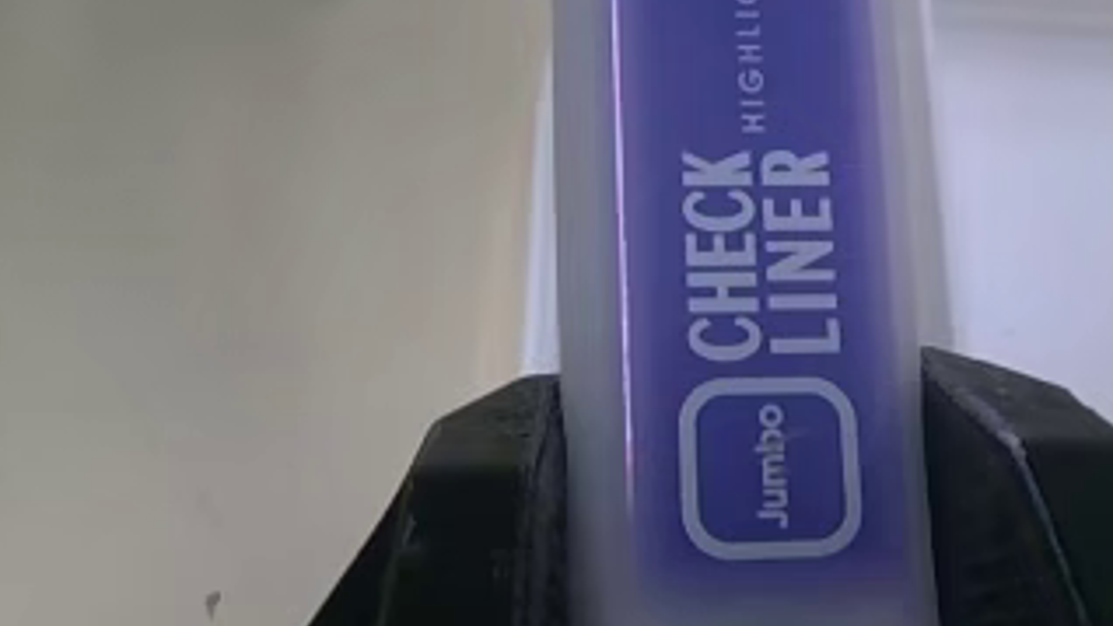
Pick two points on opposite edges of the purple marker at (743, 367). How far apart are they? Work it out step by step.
Actual span ≈ 2.3 cm
Edge pixels: (566, 371), (916, 364)
Span in the image = sqrt((916 - 566)^2 + (371 - 364)^2) = 350 px
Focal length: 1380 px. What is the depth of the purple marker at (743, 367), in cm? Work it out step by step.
Depth = focal length * actual span / span in the image = 1380 * 2.3 / 350 = 9.1 cm
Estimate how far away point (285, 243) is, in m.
0.155
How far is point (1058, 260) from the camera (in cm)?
16.0
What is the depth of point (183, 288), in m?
0.152
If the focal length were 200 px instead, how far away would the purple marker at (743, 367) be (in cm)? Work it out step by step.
Depth = focal length * actual span / span in the image = 200 * 2.3 / 350 = 1.3 cm
